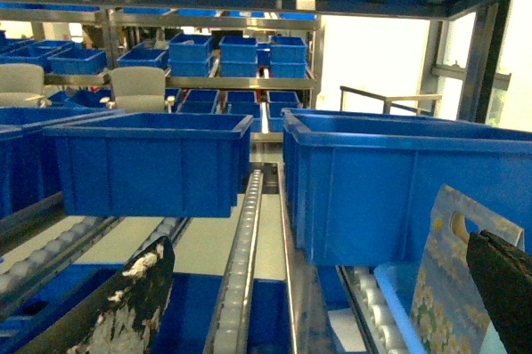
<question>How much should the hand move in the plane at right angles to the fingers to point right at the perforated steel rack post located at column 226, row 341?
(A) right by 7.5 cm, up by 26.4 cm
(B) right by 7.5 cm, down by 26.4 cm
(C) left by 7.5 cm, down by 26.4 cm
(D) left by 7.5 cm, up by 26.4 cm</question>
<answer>(C) left by 7.5 cm, down by 26.4 cm</answer>
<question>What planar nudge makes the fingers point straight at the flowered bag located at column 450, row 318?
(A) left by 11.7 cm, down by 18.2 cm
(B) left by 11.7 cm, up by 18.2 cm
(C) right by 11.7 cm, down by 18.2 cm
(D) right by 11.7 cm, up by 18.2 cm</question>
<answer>(C) right by 11.7 cm, down by 18.2 cm</answer>
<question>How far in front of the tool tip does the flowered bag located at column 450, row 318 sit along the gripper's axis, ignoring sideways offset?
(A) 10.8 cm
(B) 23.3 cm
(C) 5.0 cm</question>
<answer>(A) 10.8 cm</answer>
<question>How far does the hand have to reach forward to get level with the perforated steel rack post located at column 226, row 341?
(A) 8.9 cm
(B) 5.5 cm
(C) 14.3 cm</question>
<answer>(C) 14.3 cm</answer>
